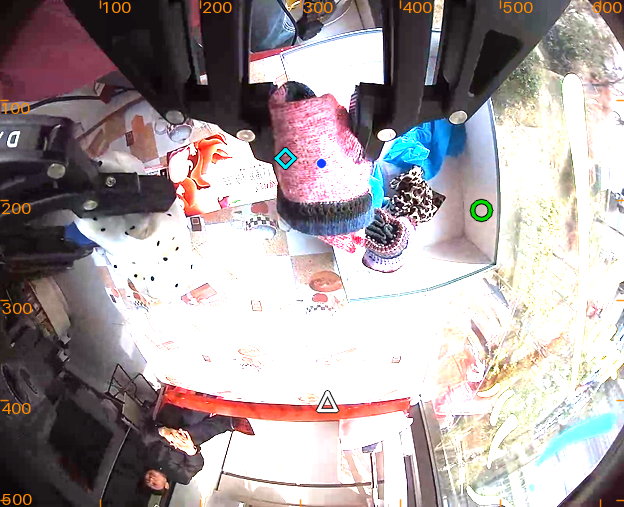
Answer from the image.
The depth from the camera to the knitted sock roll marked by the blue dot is 73mm.
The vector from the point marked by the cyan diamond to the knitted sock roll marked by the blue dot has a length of 13mm.
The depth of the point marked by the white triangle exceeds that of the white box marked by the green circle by 247mm.
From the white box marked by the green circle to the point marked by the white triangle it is 547mm.
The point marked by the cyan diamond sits 77mm from the camera.
